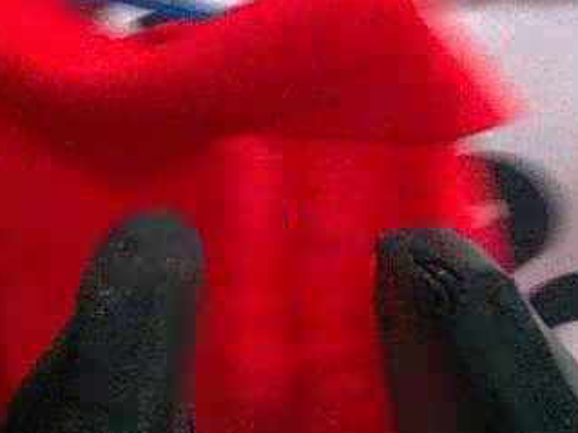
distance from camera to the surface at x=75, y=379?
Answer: 2.6 inches
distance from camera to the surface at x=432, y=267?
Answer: 3.3 inches
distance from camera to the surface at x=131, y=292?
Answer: 2.9 inches
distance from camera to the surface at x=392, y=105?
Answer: 6.5 inches
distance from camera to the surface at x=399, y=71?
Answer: 6.3 inches
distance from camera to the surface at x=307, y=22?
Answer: 6.2 inches
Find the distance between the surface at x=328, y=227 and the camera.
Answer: 7.5 inches
